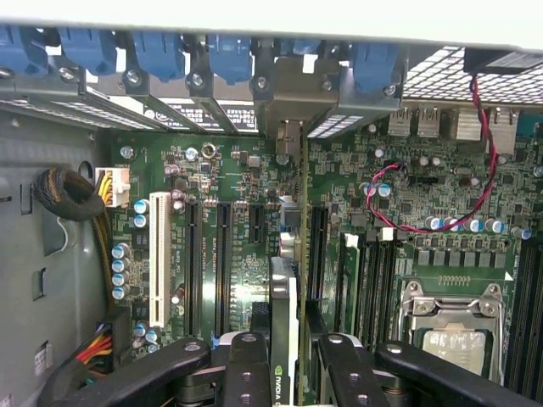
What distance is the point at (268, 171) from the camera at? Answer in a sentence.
It's roughly 217mm from the lens.
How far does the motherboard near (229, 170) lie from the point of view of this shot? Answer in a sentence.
The camera is 216mm from the motherboard near (229, 170).
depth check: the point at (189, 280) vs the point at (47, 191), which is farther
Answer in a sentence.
The point at (189, 280) is deeper.
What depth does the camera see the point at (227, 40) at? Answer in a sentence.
It's about 90mm away.
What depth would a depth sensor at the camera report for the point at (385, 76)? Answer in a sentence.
The camera is 95mm from the point at (385, 76).
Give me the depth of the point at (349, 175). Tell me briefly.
218mm or so.
